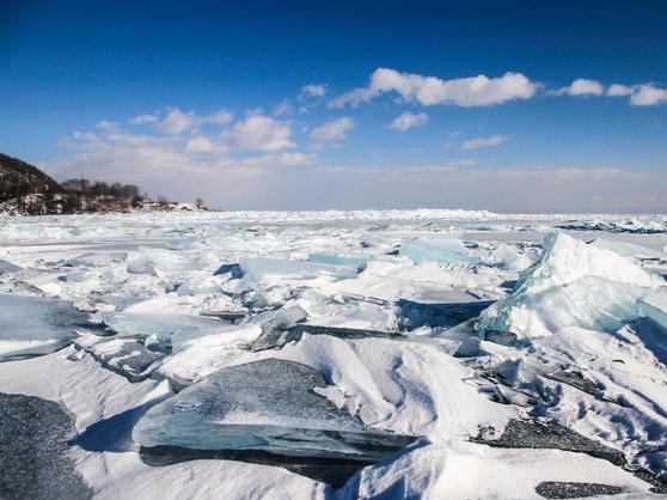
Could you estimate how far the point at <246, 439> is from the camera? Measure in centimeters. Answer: 271.0 centimeters
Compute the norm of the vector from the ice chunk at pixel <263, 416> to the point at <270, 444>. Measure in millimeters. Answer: 177 millimeters
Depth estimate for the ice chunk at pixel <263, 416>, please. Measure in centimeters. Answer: 283.0 centimeters
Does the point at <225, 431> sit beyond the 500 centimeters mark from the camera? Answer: no
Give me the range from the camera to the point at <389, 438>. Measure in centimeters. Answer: 274.0 centimeters
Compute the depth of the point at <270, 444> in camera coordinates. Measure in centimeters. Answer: 270.7 centimeters
